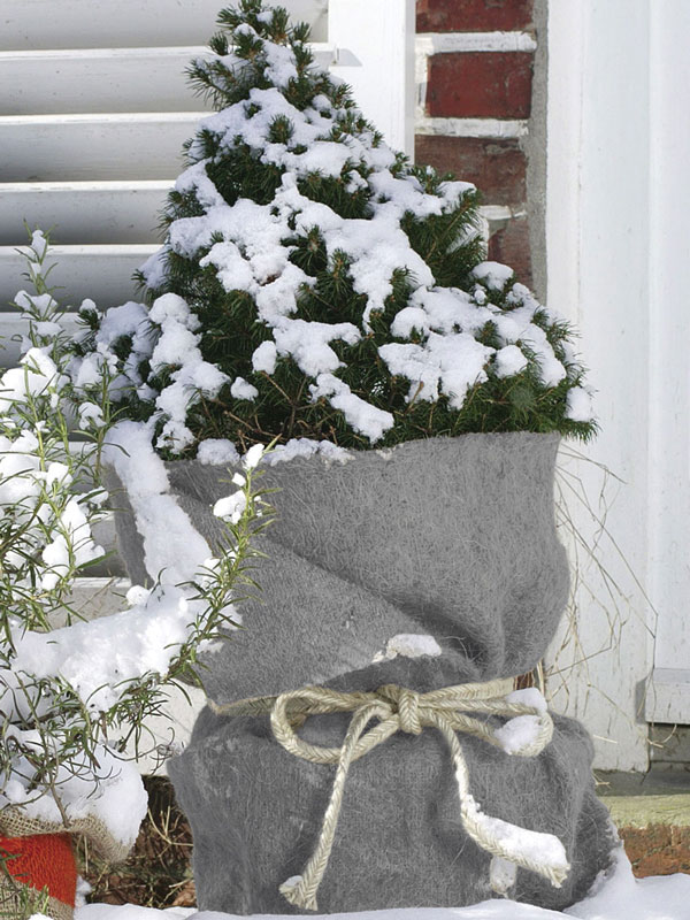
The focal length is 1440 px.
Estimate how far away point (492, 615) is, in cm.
101.3
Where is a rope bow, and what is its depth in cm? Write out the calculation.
Position in the image: (413, 720)
Edges: (213, 710), (561, 844)
Size in the image = sqrt((561 - 213)^2 + (844 - 710)^2) = 373 px
Actual size ≈ 26.2 cm
Distance = focal length * actual size / size in the image = 1440 * 26.2 / 373 = 101.1 cm
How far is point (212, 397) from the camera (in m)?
0.991
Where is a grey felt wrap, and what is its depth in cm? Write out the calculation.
Position in the image: (388, 560)
Edges: (136, 581), (553, 536)
Size in the image = sqrt((553 - 136)^2 + (581 - 536)^2) = 419 px
Actual size ≈ 28.7 cm
Distance = focal length * actual size / size in the image = 1440 * 28.7 / 419 = 98.6 cm
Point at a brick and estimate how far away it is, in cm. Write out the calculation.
Position in the image: (478, 165)
Edges: (415, 140), (524, 182)
Size in the image = sqrt((524 - 415)^2 + (182 - 140)^2) = 117 px
Actual size ≈ 11.8 cm
Distance = focal length * actual size / size in the image = 1440 * 11.8 / 117 = 145.2 cm
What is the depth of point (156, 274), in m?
1.086
